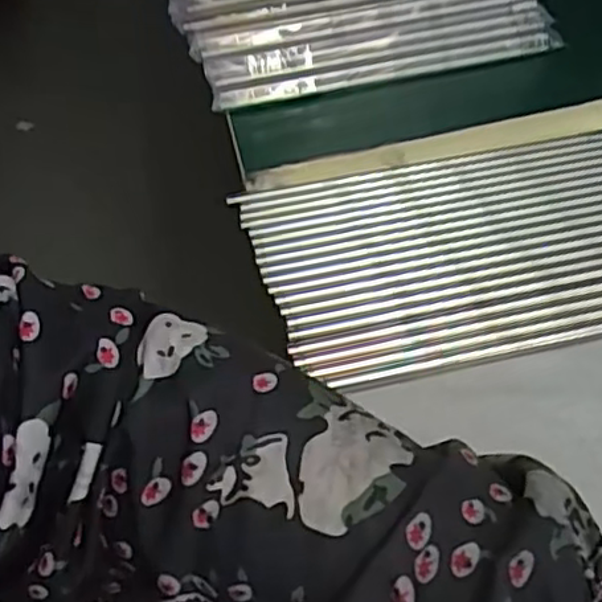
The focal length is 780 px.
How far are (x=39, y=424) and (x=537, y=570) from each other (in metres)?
0.132

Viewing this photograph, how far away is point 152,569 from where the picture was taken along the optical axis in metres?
0.225

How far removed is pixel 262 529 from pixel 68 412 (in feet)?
0.204

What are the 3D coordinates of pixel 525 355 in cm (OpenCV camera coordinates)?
(10.2, 2.4, 35.3)

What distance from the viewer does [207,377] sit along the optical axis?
8.88 inches

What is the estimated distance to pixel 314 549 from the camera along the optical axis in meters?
0.206

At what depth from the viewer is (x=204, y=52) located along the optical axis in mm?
524

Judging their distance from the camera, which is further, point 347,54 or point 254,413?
point 347,54

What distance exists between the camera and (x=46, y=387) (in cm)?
21.1

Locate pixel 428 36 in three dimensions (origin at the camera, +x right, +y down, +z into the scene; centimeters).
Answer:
(9.3, -19.5, 55.6)

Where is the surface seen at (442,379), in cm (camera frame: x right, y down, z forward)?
(6.3, 3.4, 34.7)

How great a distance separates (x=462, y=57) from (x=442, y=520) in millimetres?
441

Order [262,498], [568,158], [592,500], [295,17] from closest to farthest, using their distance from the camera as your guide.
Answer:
[262,498]
[592,500]
[568,158]
[295,17]

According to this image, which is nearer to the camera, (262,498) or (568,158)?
(262,498)

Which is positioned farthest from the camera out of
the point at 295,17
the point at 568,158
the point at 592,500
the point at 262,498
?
the point at 295,17

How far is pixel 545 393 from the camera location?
33.4cm

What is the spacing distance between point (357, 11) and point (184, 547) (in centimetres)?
42.5

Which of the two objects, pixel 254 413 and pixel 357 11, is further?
pixel 357 11

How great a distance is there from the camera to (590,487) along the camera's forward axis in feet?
0.982

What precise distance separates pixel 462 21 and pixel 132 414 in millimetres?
447

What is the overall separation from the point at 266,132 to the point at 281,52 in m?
0.057

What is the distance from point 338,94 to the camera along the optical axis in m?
0.556

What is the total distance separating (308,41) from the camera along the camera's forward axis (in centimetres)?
53.8
